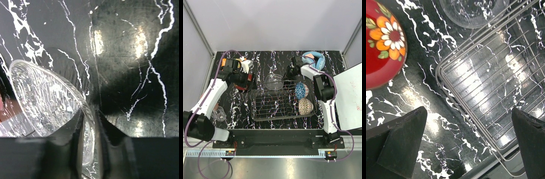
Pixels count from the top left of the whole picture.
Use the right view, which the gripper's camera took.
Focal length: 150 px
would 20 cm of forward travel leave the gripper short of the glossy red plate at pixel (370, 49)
no
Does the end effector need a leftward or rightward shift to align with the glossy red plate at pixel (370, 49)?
left
